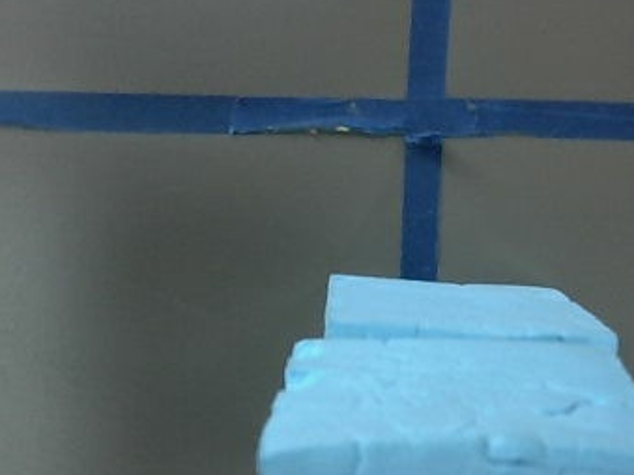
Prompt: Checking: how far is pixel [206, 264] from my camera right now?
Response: I'd say 22.9 centimetres.

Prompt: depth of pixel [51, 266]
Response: Pixel [51, 266] sits about 23.1 centimetres away.

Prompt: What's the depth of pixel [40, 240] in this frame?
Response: Its depth is about 23.1 centimetres.

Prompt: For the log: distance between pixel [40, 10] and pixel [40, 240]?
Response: Roughly 5.8 centimetres.

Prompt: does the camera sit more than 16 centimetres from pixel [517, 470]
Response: no

